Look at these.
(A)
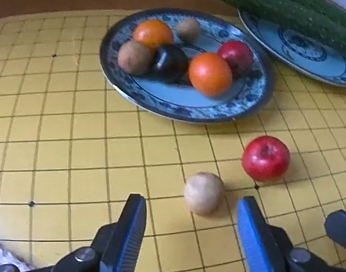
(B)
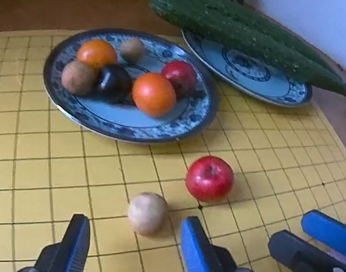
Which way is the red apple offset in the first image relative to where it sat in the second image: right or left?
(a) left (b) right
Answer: b
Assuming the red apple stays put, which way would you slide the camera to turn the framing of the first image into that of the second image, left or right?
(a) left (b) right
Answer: b
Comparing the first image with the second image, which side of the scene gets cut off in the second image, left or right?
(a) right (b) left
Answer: b
